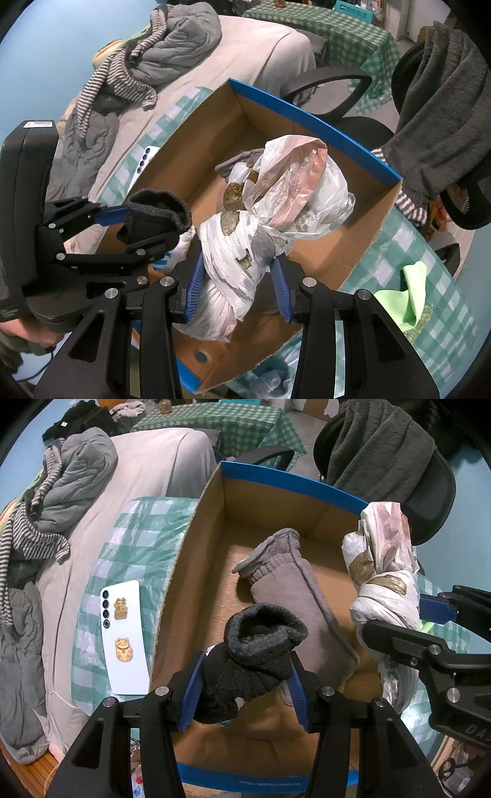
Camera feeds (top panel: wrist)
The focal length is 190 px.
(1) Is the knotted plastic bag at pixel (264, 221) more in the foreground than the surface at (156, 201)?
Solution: yes
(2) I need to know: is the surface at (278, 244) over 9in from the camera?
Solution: no
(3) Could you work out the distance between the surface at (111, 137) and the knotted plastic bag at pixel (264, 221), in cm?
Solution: Estimated: 104.9cm.
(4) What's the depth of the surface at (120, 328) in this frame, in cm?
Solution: Roughly 4.9cm.
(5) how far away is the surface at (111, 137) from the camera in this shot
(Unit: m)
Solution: 0.814m, roughly.
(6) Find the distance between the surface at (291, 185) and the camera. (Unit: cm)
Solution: Looks like 9.6cm.
